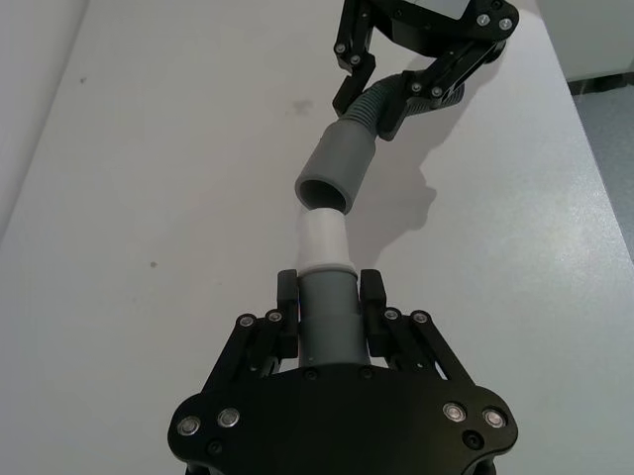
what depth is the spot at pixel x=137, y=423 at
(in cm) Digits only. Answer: 21.3
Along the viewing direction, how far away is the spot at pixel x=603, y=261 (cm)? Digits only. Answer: 22.8
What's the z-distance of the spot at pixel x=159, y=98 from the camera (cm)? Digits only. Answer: 36.4
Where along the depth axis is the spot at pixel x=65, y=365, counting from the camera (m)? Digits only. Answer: 0.235
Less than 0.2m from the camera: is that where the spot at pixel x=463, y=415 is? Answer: yes
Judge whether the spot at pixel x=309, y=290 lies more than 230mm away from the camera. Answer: no
